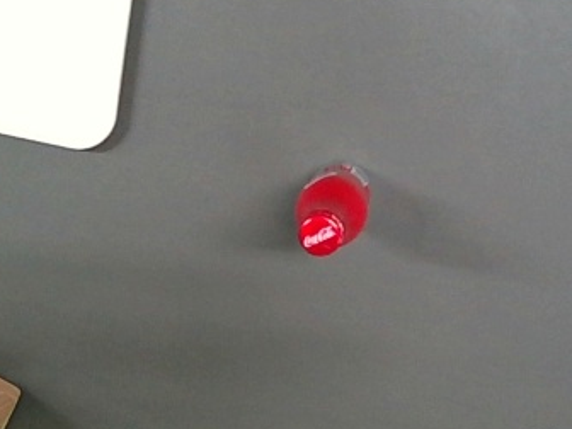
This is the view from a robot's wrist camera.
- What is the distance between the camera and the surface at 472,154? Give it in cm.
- 55.1 centimeters
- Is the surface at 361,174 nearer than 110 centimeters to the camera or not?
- yes
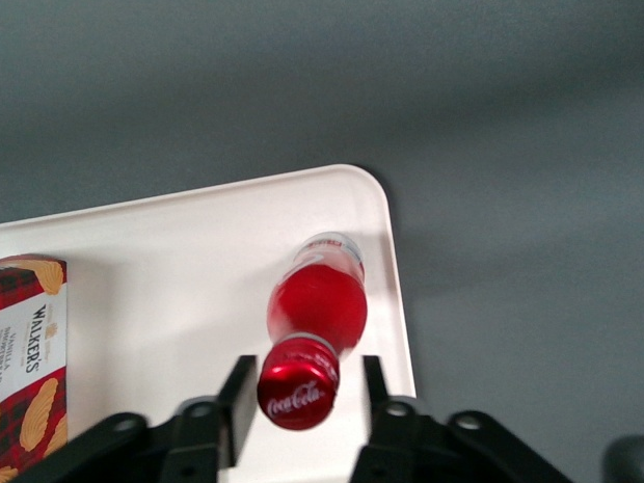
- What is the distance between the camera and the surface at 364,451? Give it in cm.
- 8.3 centimeters
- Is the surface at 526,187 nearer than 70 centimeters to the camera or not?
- yes
